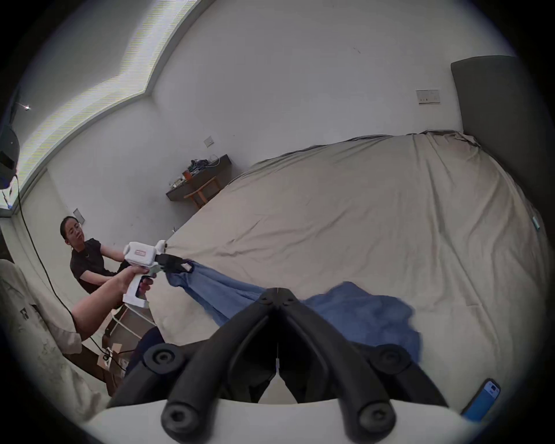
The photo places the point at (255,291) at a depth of 36.0 cm.
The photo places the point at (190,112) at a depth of 151.8 cm.
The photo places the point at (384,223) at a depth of 37.8 cm.
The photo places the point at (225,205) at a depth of 103.6 cm.
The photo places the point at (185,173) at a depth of 144.9 cm.
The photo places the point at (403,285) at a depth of 24.1 cm.
